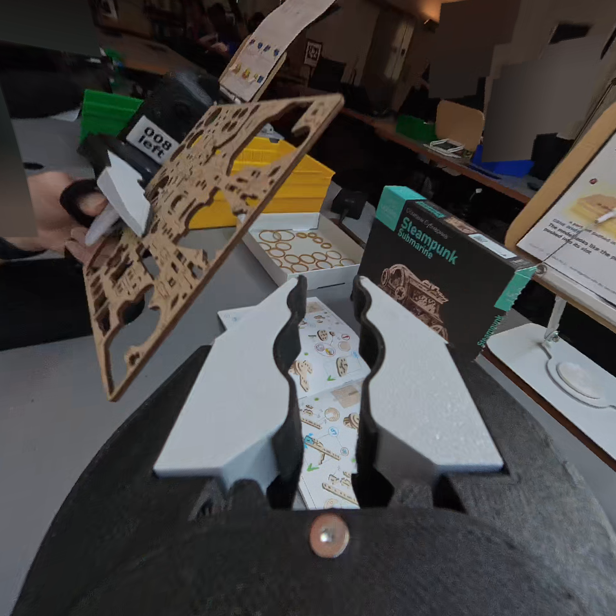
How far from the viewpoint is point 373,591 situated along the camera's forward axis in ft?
0.144

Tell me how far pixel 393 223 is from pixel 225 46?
17.557ft

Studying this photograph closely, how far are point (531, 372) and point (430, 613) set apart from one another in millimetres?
488

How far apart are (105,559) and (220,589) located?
0.021 metres

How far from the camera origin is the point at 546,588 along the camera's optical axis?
4.2cm

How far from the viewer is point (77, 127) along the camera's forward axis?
0.863 meters

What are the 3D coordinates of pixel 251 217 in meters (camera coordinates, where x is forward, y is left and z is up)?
(0.145, 0.023, 0.040)

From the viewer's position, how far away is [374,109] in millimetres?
2483

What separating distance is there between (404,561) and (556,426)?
1.427ft

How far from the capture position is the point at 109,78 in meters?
1.132

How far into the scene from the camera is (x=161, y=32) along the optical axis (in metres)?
4.781

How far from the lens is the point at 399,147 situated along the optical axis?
7.426 ft

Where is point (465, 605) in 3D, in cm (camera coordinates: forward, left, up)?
(4.2, -2.1, -3.9)

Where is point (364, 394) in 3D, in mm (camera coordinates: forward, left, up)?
(78, -14, -21)

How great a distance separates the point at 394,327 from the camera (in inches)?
3.90

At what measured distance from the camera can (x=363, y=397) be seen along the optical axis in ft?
0.256
